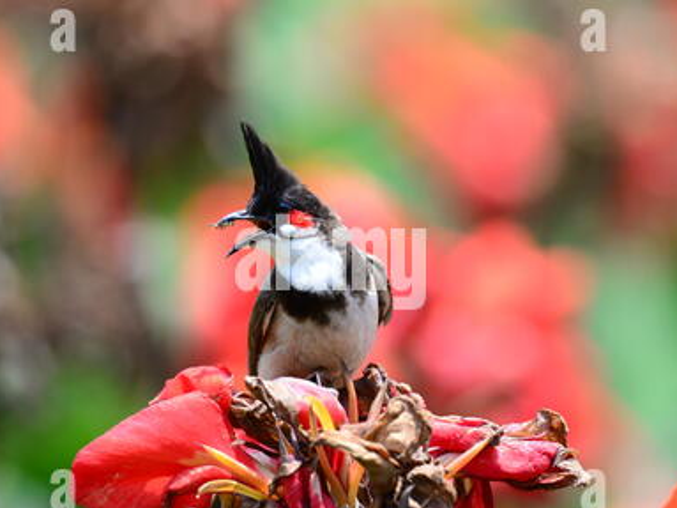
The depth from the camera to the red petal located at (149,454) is 668 mm.
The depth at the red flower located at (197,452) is 670 mm.
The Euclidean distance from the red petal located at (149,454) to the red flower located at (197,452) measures 17 mm.
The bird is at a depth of 973 mm.
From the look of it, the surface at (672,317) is 1259 mm from the camera.
